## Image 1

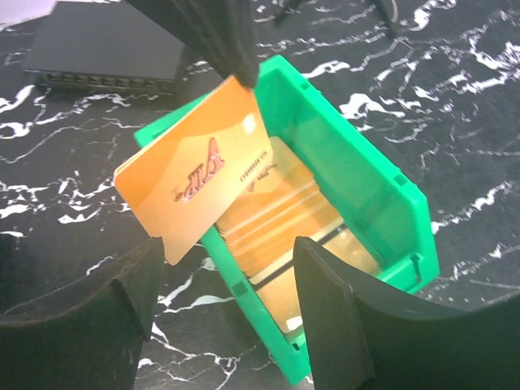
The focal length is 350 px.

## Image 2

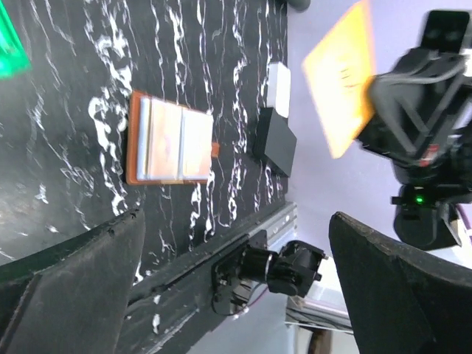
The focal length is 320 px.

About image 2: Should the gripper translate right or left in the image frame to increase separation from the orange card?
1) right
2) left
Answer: 2
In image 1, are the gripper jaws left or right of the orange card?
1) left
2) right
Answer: 2
